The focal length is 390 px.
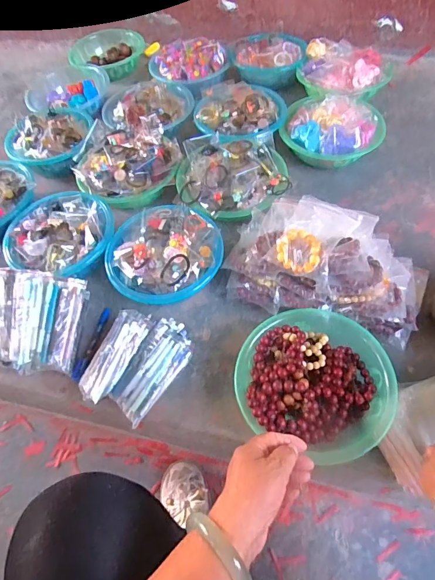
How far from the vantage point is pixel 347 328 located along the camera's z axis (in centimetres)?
65.5

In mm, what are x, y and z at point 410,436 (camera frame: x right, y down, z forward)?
(292, 223, 590)

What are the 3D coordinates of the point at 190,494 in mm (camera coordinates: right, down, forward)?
(-48, 369, 702)

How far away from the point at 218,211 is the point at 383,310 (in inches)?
14.41

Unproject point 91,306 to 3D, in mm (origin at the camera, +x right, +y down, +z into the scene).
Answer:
(-250, 32, 770)

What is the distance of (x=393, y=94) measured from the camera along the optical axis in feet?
3.651

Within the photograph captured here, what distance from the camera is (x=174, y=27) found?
1284 millimetres

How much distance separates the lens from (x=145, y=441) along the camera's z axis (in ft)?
2.696

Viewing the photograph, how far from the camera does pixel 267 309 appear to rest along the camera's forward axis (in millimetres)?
724

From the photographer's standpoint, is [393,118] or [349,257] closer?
[349,257]

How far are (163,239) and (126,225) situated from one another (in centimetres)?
8.8

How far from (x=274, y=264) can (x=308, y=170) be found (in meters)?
0.370

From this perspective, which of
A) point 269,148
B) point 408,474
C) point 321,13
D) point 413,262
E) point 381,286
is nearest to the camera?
point 408,474

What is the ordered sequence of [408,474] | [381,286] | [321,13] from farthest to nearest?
[321,13], [381,286], [408,474]

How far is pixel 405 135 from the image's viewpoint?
983 millimetres

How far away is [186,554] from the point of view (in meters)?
0.310

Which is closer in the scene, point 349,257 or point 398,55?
point 349,257

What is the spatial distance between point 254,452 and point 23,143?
3.036 ft

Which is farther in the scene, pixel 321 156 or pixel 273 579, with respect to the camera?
pixel 321 156

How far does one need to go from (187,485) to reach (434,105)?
112.6cm

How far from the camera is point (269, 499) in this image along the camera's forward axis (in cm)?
34.1

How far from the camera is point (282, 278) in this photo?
700 millimetres

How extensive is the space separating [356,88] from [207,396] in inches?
32.74
